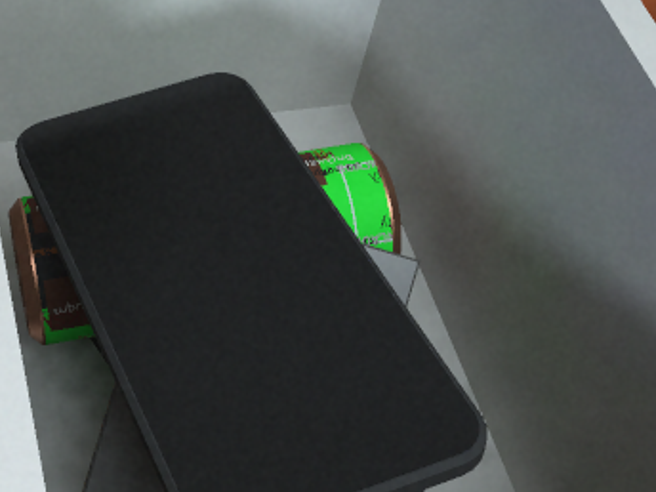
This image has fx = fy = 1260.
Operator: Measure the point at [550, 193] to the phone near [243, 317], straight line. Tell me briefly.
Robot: Roughly 0.124 m.
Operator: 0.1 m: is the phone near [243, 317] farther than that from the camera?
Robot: Yes
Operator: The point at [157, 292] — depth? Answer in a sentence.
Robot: It's about 0.334 m away.
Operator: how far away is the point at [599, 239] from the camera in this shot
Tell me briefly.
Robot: Roughly 0.383 m from the viewpoint.
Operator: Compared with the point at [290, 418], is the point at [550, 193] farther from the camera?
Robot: Yes
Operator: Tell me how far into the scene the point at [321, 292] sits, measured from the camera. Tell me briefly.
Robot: Depth: 0.336 m.
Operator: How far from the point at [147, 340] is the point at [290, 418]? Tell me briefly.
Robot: About 0.044 m, straight-line.
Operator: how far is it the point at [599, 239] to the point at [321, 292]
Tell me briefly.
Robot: Best guess: 0.094 m.
